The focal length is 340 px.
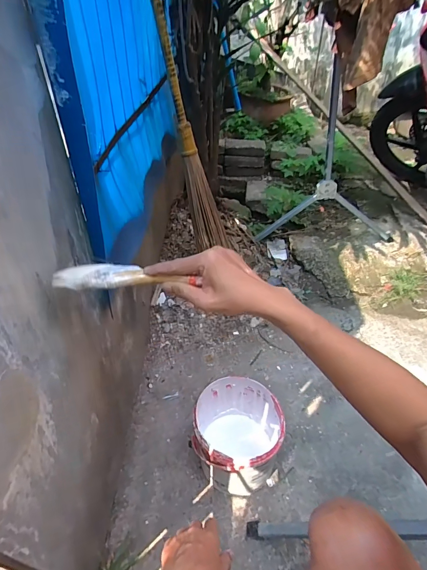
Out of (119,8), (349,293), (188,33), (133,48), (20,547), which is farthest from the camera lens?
(349,293)

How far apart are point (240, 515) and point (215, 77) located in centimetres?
130.0

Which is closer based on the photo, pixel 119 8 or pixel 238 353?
pixel 119 8

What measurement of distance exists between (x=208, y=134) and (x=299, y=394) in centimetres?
96.0

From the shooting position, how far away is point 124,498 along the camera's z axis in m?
0.729

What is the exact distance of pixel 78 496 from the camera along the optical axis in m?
0.528

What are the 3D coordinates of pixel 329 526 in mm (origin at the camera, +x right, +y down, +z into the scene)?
(130, 271, 377)

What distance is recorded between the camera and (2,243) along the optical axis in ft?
1.101

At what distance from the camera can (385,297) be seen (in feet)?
3.887

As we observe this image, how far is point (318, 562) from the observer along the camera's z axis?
37.6 centimetres

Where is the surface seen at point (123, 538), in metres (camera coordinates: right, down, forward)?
(-0.180, 0.506, 0.670)

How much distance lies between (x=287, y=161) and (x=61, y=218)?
1.477m

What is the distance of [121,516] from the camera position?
70.2cm

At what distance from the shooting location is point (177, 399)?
2.956 feet

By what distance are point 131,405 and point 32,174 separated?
25.37 inches

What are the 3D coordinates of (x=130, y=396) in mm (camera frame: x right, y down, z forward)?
(-211, 281, 850)

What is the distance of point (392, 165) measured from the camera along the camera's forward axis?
1808mm

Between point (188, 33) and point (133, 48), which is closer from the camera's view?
point (133, 48)

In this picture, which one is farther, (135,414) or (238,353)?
(238,353)

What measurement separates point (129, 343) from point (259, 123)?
1.641m

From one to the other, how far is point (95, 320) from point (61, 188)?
235 mm

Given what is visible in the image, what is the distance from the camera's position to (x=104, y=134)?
0.636 meters

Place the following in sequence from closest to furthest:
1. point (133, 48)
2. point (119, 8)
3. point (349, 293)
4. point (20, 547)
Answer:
1. point (20, 547)
2. point (119, 8)
3. point (133, 48)
4. point (349, 293)
